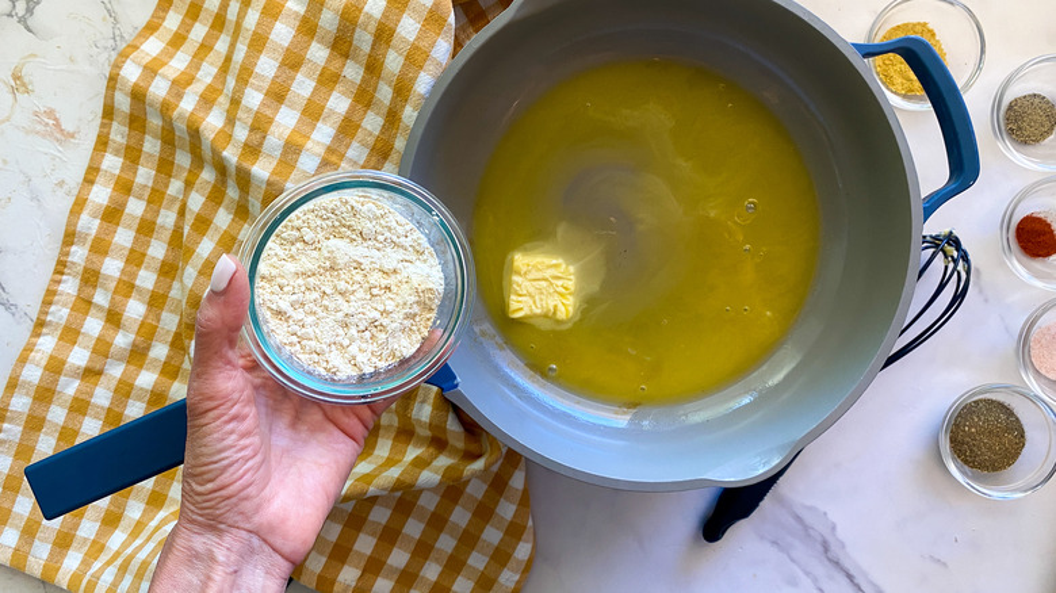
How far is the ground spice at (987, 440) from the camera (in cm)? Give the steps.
Edge pixels: (948, 436), (1026, 436)
Real size ≈ 4.6 cm
Size in pixels = 1026 - 948 = 78 px
Focal length ≈ 780 px
Depth = focal length × real size / size in pixels = 780 × 4.6 / 78 = 46.0 cm
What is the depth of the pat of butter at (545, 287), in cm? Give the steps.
Edge pixels: (504, 286), (576, 286)
Real size ≈ 4.2 cm
Size in pixels = 576 - 504 = 72 px
Depth = focal length × real size / size in pixels = 780 × 4.2 / 72 = 45.5 cm
